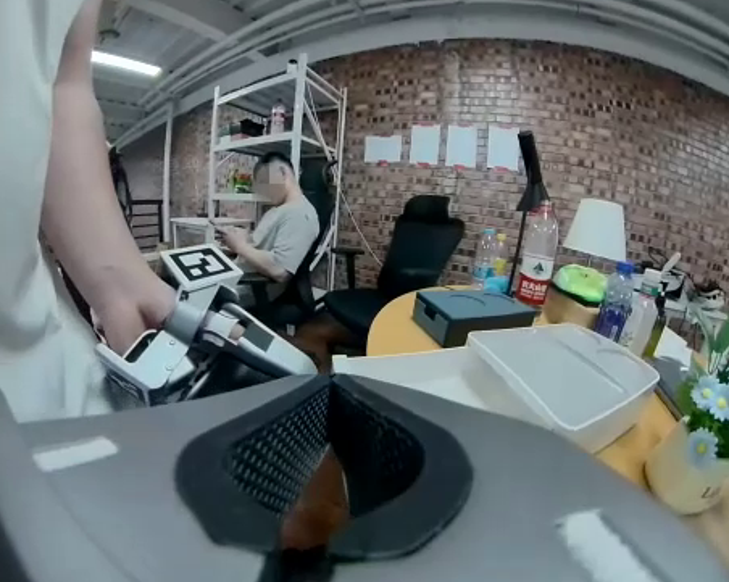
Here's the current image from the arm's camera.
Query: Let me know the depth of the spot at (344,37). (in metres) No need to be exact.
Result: 1.38 m
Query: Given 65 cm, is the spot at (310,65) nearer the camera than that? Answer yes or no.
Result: no
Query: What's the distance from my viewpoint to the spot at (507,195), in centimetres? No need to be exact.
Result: 146 cm
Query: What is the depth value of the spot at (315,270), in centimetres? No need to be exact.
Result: 210 cm
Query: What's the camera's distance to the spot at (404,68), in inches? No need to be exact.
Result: 54 in
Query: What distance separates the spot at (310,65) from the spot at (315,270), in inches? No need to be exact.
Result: 75 in
